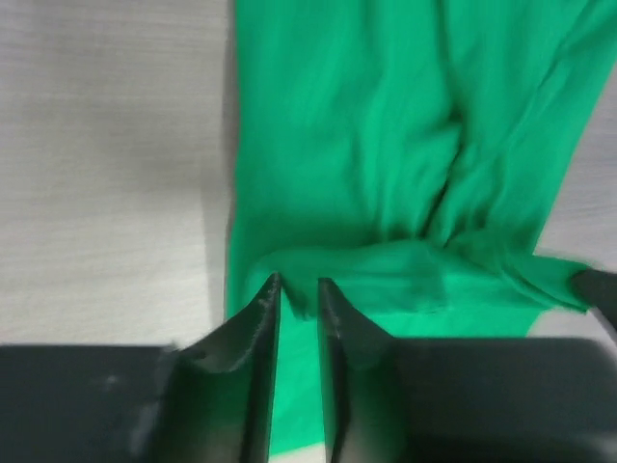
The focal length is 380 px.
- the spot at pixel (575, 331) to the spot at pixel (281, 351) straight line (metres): 0.311
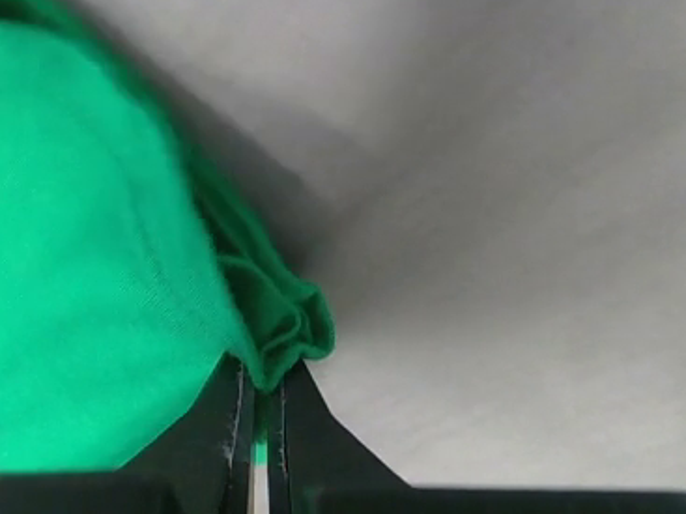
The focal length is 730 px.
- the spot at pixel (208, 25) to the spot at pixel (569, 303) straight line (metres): 0.079
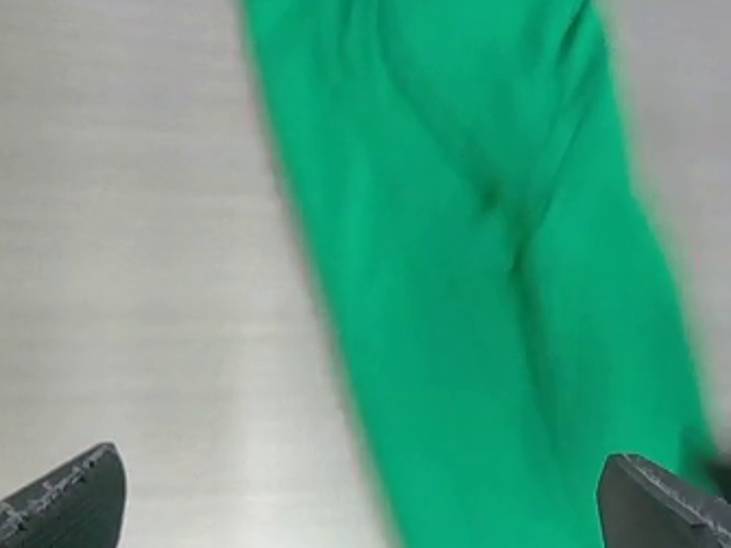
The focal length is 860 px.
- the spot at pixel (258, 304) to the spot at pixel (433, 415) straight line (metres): 0.111
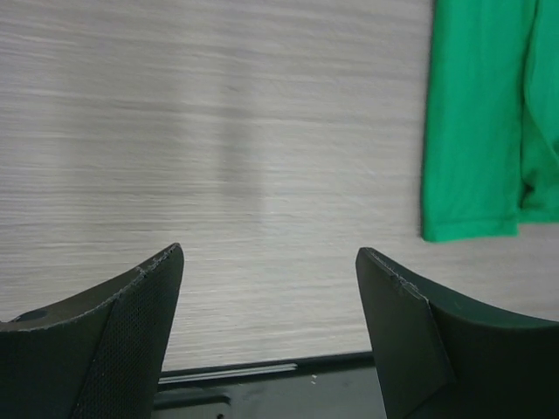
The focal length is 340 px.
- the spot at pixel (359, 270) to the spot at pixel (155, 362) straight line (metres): 0.085
